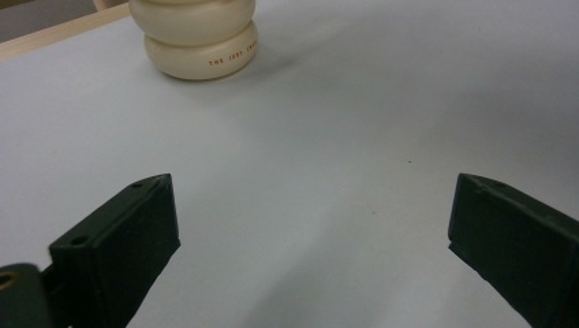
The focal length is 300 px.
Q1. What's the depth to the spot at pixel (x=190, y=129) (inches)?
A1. 9.0 in.

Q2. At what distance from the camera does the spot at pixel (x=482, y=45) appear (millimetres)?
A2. 314 mm.

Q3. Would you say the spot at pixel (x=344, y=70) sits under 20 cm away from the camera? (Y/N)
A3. N.

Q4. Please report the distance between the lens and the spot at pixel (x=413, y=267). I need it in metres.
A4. 0.164 m.

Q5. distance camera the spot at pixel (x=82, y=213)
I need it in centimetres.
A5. 18.2 cm.

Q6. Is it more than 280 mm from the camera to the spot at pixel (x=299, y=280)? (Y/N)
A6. N.

